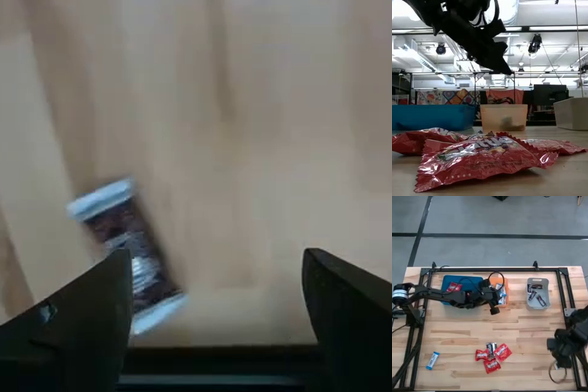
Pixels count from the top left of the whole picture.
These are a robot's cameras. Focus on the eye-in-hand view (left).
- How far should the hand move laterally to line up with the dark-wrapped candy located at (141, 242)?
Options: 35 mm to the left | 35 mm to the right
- 35 mm to the left
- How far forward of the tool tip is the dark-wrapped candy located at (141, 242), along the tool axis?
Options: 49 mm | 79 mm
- 79 mm
